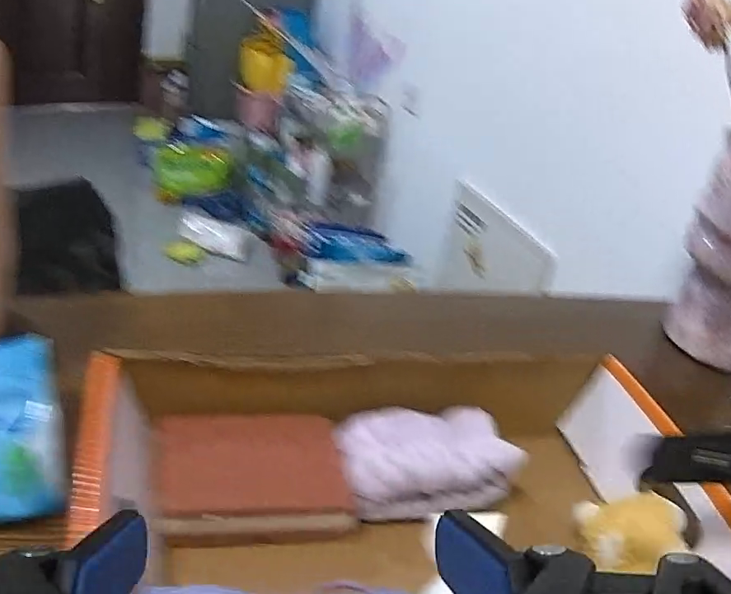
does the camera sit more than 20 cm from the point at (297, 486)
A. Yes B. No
A

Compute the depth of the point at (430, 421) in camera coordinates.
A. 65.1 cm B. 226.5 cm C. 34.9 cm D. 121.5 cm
C

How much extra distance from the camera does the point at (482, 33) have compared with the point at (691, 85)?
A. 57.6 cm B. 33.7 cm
A

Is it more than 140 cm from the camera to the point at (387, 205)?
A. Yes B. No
A

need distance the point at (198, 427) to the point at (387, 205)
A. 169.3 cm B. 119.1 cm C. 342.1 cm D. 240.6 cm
A

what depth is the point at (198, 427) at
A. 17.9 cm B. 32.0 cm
B

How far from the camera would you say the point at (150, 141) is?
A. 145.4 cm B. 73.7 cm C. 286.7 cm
C

